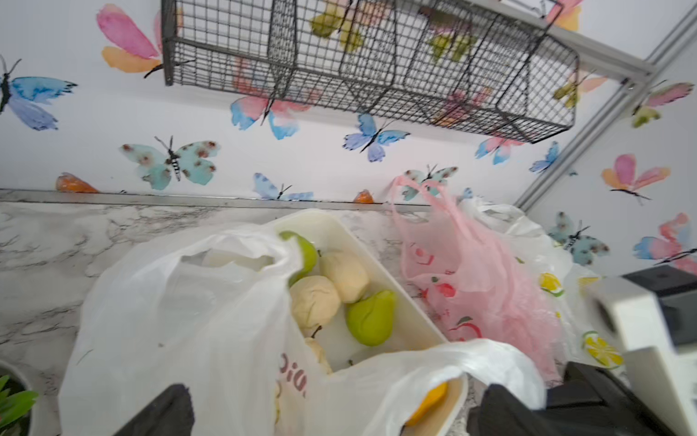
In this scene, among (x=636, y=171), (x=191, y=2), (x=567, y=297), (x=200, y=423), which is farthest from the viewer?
(x=636, y=171)

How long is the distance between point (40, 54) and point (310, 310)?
44.7 centimetres

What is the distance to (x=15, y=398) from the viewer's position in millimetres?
206

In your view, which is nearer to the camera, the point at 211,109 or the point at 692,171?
the point at 211,109

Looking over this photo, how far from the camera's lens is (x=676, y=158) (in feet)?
2.233

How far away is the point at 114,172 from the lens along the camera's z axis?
485 millimetres

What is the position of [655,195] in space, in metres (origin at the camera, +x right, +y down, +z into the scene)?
(0.661, -0.046, 0.710)

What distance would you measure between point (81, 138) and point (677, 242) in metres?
1.113

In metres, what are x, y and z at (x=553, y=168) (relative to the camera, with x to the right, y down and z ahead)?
(0.551, -0.125, 0.875)

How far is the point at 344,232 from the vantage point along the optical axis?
0.527 meters

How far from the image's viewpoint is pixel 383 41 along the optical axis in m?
0.475

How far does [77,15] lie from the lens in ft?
1.121

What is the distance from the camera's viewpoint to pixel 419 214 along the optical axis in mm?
760

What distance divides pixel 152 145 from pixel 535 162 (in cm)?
88.9

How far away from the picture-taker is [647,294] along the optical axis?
0.486ft

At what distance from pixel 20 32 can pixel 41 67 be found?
3.7 cm

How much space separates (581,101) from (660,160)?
198mm

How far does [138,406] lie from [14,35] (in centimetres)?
41.3

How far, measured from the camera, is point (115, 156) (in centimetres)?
46.9

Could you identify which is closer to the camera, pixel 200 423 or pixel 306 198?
pixel 200 423

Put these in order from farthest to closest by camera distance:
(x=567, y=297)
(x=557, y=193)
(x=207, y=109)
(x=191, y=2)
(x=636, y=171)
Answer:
(x=557, y=193) > (x=636, y=171) > (x=567, y=297) > (x=207, y=109) > (x=191, y=2)

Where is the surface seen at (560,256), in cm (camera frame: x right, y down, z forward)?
(43.6, 7.5, 66.7)

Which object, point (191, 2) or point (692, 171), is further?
point (692, 171)
